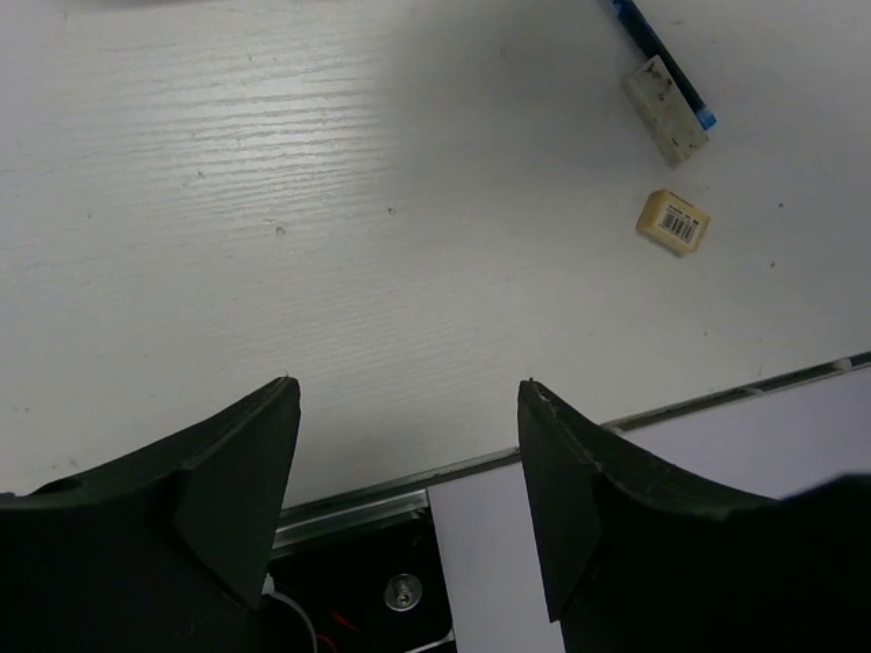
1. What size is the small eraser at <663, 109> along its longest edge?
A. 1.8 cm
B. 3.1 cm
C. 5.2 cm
C
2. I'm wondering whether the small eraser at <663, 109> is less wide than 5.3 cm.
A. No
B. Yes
B
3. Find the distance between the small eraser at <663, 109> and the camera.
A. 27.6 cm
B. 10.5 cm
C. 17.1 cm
A
